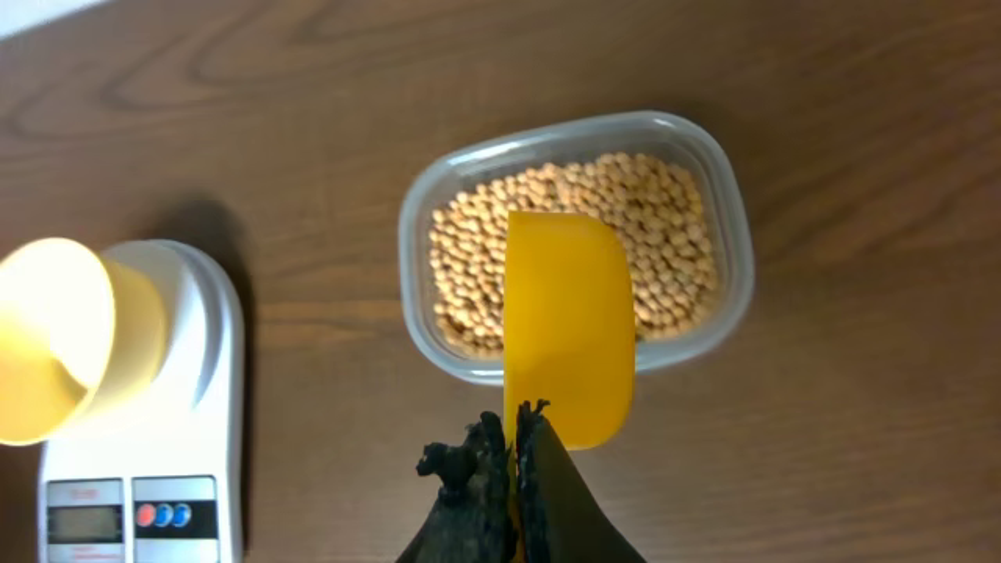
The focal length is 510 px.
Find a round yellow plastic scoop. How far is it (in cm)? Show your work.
Pixel: (568, 286)
Opposite edges: (504, 329), (634, 329)
Apparent size = 634 - 504 = 130 px
Actual size ≈ 3.0 cm
Depth = focal length × actual size / apparent size = 510 × 3.0 / 130 = 11.8 cm
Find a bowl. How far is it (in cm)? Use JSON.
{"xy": [659, 133], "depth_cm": 23.8}
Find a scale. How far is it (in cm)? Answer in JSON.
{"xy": [141, 466], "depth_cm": 32.7}
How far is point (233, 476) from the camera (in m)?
0.316
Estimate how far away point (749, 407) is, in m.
0.265
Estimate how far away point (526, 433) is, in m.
0.084
